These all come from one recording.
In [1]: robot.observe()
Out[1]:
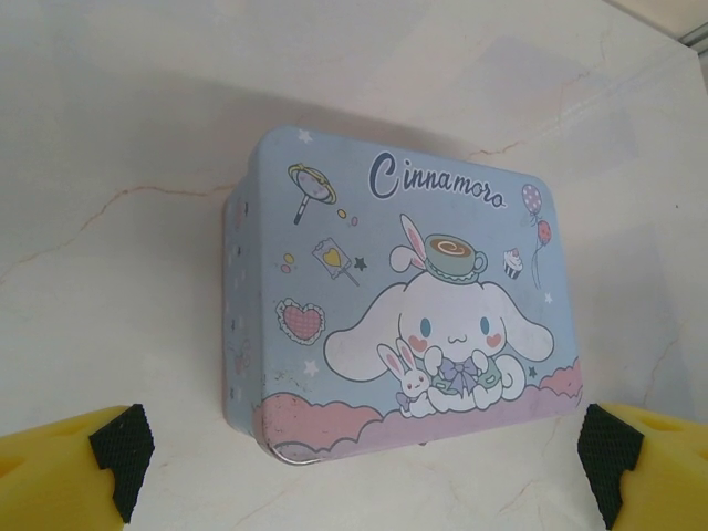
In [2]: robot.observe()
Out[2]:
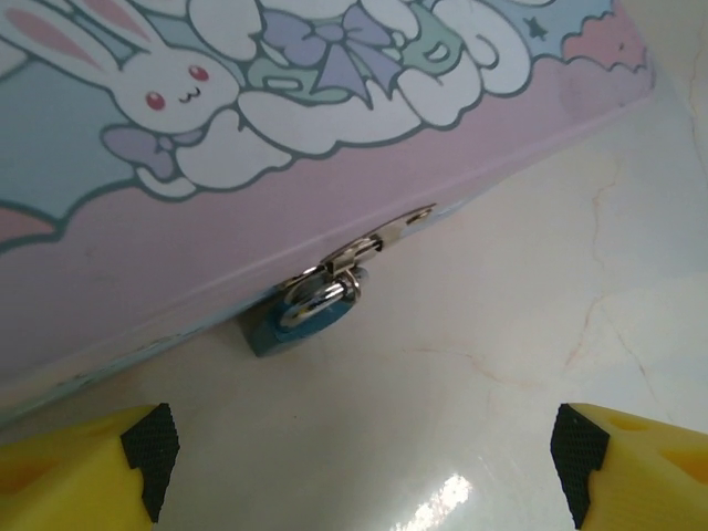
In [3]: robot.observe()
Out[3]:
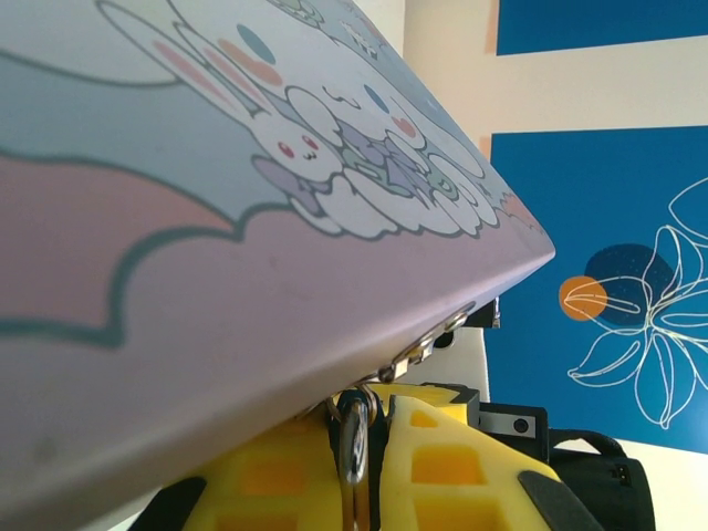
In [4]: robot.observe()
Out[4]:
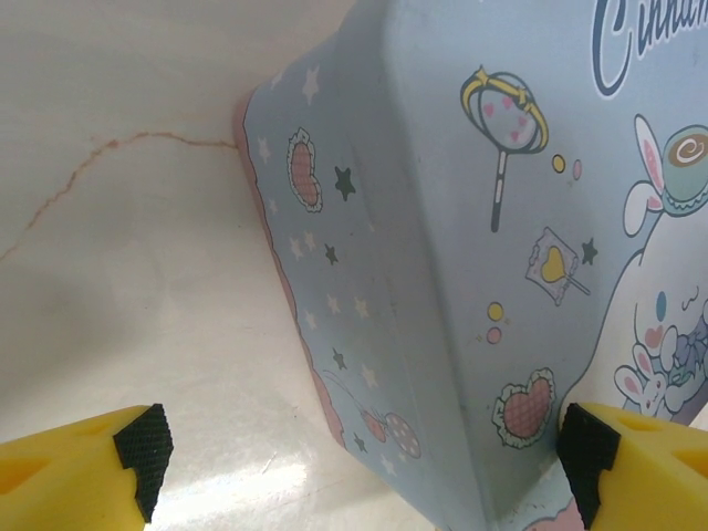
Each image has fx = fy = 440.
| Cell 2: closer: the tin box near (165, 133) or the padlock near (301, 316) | the tin box |
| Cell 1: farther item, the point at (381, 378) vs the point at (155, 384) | the point at (155, 384) |
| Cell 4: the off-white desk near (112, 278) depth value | 11 centimeters |
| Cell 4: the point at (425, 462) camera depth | 10 centimeters |
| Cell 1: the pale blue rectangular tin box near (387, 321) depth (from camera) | 18 centimeters |
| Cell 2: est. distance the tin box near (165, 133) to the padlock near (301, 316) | 5 centimeters |
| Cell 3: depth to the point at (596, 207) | 59 centimeters |
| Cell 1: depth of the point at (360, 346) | 17 centimeters |
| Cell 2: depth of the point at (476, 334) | 15 centimeters |
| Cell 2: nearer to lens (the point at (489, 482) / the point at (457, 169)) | the point at (457, 169) |
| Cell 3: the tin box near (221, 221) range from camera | 5 centimeters |
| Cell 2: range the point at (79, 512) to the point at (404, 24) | 9 centimeters |
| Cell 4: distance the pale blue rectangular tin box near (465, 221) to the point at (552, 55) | 4 centimeters |
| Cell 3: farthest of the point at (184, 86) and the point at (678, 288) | the point at (678, 288) |
